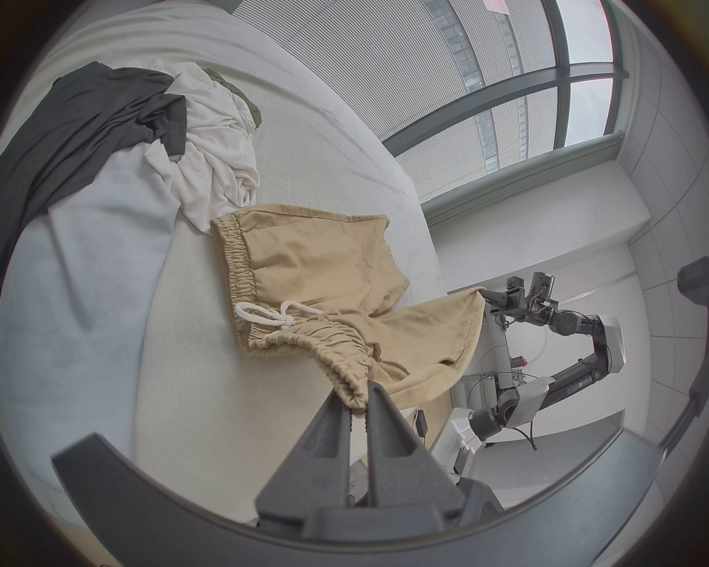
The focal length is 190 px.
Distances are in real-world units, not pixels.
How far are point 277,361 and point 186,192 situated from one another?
21.8 centimetres

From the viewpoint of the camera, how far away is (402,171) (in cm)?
128.3

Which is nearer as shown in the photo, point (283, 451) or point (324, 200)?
point (283, 451)

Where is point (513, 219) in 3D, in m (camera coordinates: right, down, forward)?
(1.631, -0.662, 1.535)

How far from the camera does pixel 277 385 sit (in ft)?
0.662

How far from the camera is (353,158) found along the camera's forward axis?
0.583 metres

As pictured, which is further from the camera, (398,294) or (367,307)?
(398,294)

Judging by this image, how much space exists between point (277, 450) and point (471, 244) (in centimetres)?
219.0

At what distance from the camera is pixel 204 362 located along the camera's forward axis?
14.9cm

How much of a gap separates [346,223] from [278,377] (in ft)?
1.091

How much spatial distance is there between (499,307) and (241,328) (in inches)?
20.54

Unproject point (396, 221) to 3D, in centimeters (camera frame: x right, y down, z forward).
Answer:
(16.7, -24.4, 71.9)

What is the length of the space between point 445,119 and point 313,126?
1.146m

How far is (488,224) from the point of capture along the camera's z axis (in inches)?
66.73

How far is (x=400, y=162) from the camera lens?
1366 millimetres

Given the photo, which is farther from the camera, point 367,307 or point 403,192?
point 403,192

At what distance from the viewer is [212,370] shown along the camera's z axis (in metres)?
0.153

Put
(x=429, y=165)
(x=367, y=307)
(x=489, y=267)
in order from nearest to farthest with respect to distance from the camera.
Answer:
(x=367, y=307) < (x=429, y=165) < (x=489, y=267)

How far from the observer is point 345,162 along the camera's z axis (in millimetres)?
518

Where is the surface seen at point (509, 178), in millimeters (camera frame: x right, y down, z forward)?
(1448, -985, 1325)

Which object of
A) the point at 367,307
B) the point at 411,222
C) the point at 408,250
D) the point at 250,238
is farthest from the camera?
the point at 411,222

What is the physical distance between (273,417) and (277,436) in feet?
0.081

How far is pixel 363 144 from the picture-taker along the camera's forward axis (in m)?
0.724
